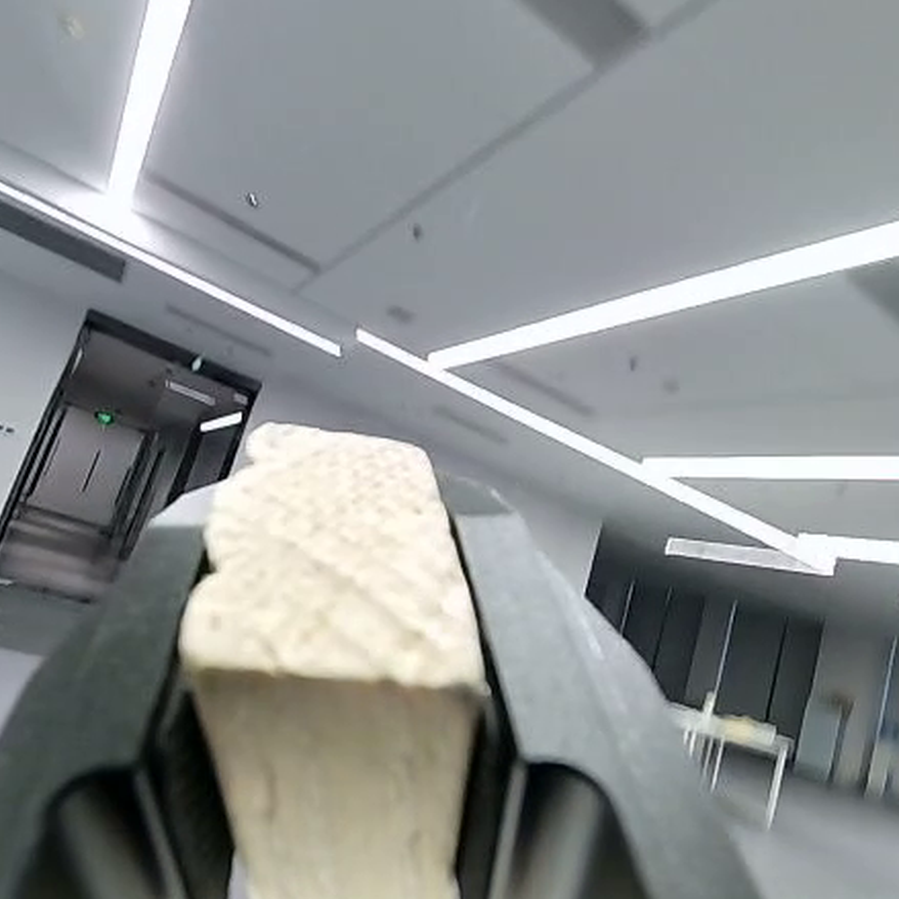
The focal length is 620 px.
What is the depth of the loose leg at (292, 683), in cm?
6.1
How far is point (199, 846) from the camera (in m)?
0.065
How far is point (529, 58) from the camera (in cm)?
172.4
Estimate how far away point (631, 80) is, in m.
1.687
